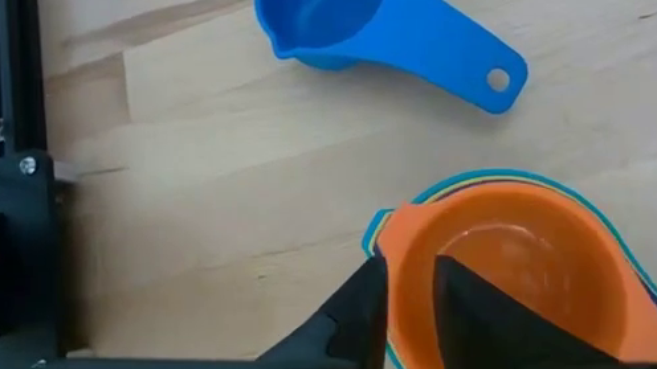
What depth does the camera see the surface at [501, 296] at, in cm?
That's 7.8 cm.
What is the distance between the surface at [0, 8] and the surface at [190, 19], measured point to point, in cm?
About 12.4 cm apart.
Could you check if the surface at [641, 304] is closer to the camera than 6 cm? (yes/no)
No
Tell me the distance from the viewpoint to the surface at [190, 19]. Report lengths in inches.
Close to 10.3 in.
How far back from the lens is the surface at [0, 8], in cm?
Around 28.7 cm.
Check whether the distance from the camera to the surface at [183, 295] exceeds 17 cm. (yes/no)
Yes
